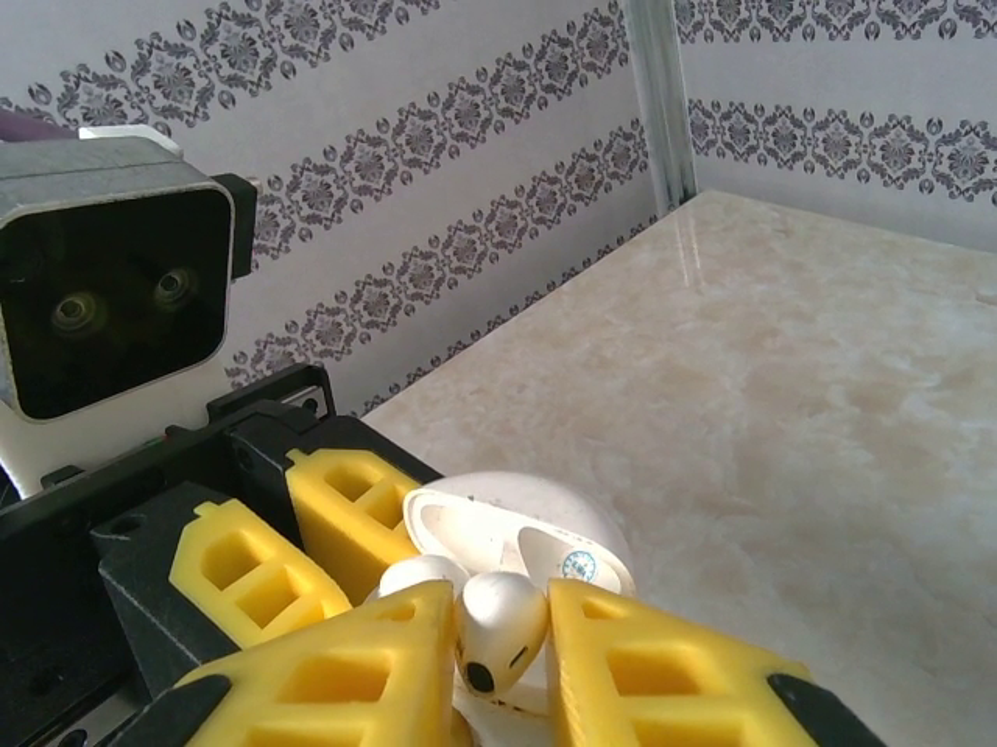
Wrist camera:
The bud at (502, 626) closer than 2.9 cm to the fingertips? Reply YES or NO.
YES
